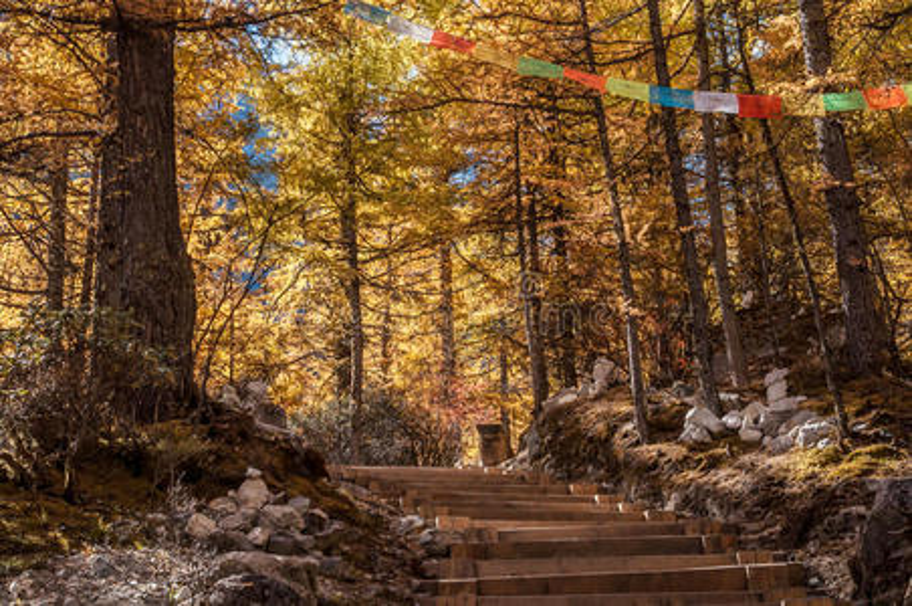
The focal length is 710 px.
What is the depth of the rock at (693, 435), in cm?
751.6
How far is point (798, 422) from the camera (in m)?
6.754
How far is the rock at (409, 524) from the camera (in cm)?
600.0
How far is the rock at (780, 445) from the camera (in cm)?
644.9
